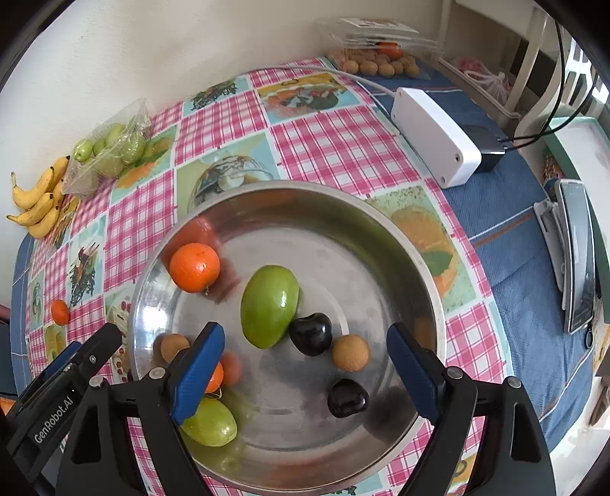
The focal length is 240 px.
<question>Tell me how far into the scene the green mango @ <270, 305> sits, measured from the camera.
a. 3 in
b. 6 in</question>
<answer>b</answer>
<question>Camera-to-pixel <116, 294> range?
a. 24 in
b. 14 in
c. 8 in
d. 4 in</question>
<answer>c</answer>
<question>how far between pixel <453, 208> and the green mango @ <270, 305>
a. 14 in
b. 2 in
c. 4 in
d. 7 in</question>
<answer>d</answer>
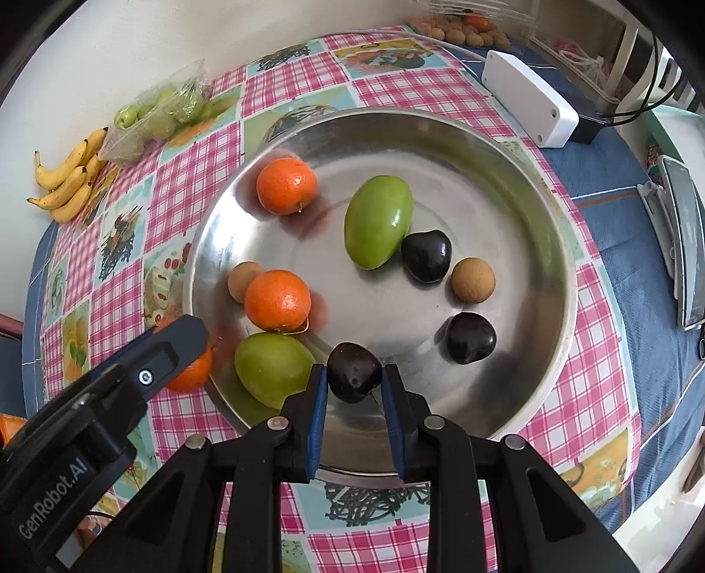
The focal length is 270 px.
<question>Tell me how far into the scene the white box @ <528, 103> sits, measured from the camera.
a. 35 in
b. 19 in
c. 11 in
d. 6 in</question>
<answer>d</answer>
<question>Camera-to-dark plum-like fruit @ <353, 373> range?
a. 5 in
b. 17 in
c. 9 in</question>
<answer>a</answer>
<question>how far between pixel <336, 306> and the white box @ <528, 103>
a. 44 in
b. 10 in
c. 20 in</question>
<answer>b</answer>
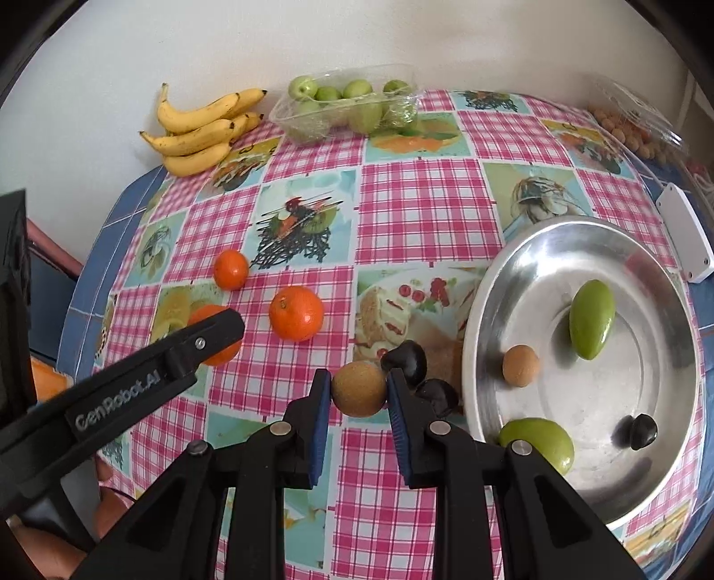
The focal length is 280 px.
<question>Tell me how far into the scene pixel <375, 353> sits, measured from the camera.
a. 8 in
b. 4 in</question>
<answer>a</answer>
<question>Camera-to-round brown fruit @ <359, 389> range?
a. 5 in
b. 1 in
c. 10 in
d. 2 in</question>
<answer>a</answer>
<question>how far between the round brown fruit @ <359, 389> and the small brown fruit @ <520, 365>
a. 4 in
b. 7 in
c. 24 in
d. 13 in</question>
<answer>a</answer>
